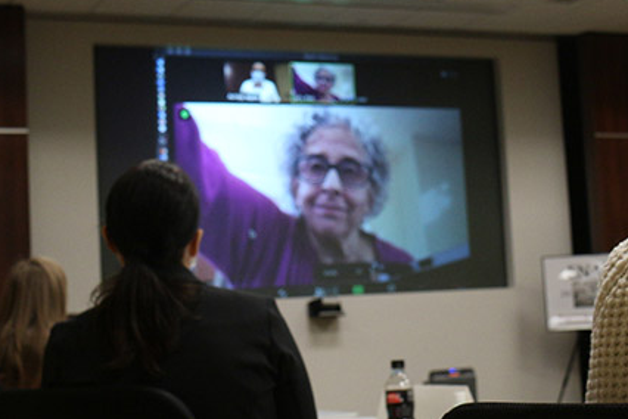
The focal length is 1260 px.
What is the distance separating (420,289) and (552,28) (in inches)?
104

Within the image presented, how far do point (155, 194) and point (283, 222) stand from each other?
7.95m

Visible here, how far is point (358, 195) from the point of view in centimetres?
1059

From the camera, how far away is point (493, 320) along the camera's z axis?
433 inches

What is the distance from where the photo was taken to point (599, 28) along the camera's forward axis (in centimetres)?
1123

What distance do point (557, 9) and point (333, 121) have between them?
2.10 meters

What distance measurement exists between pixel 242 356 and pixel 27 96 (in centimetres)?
788

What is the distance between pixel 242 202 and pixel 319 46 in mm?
1531

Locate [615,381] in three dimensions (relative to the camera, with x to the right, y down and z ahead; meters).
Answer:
(0.33, 0.19, 1.34)

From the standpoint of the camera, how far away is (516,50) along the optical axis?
11.4m

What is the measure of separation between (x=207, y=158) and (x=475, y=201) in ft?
8.15

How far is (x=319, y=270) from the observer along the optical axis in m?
10.5

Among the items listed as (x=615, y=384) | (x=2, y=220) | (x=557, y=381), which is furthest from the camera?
(x=557, y=381)

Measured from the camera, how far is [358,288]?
34.7 feet

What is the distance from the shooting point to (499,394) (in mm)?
10715

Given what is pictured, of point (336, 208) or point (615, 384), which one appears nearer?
point (615, 384)

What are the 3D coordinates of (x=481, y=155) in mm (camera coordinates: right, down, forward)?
(1497, -482, 11191)

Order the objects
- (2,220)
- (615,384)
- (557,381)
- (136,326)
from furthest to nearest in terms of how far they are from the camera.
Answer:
(557,381), (2,220), (136,326), (615,384)

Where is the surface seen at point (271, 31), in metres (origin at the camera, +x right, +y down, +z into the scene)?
(-0.34, -1.48, 10.57)

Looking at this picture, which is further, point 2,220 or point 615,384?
point 2,220

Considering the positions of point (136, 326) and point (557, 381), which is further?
point (557, 381)

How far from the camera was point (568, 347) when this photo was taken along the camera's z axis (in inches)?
443

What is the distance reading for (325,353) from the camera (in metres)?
10.4
